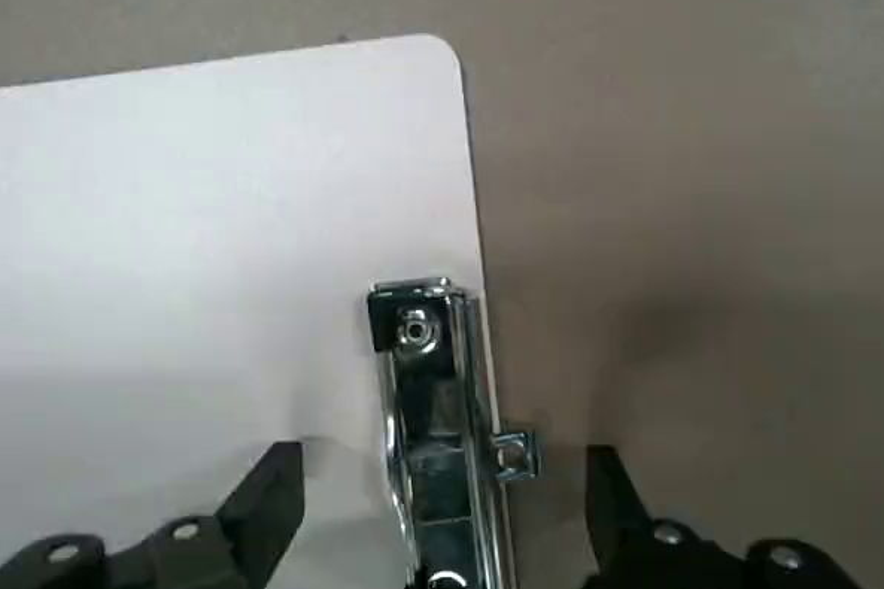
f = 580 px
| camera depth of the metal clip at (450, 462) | 145 mm |
